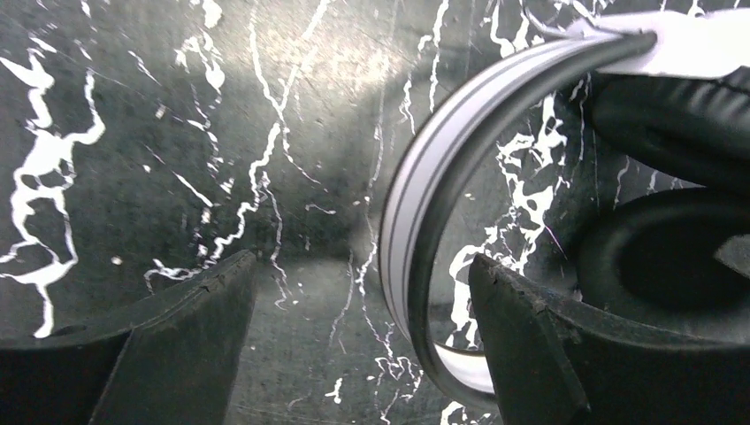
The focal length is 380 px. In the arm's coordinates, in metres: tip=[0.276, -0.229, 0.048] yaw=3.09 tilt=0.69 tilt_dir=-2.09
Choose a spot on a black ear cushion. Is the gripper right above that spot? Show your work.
Black ear cushion: at (660, 278)
Where the gripper would land: (362, 261)
Error right in the picture ≈ 0.145 m
Error up in the picture ≈ -0.022 m
Picture right, in the arm's axes = (cos(yaw), sin(yaw)) = (cos(3.09), sin(3.09)) = (-0.999, 0.052)
Picture up, in the arm's axes = (-sin(yaw), cos(yaw)) = (-0.052, -0.999)
Move = error right · picture right + error up · picture up = 0.145 · (-0.999, 0.052) + (-0.022) · (-0.052, -0.999) = (-0.144, 0.030) m
Goal = tip + move = (0.276, -0.229) + (-0.144, 0.030) = (0.132, -0.199) m
Length of the move = √((-0.144)² + 0.030²) = 0.147 m
Lined up (within 0.02 m)? 0.147 ≥ 0.02, so no
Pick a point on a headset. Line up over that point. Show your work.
Headset: at (688, 141)
Where the gripper would land: (362, 261)
Error right in the picture ≈ 0.143 m
Error up in the picture ≈ 0.044 m
Picture right, in the arm's axes = (cos(yaw), sin(yaw)) = (cos(3.09), sin(3.09)) = (-0.999, 0.052)
Picture up, in the arm's axes = (-sin(yaw), cos(yaw)) = (-0.052, -0.999)
Move = error right · picture right + error up · picture up = 0.143 · (-0.999, 0.052) + 0.044 · (-0.052, -0.999) = (-0.145, -0.037) m
Goal = tip + move = (0.276, -0.229) + (-0.145, -0.037) = (0.131, -0.266) m
Length of the move = √((-0.145)² + (-0.037)²) = 0.150 m
Lined up before the move (within 0.02 m)? 0.150 ≥ 0.02, so no
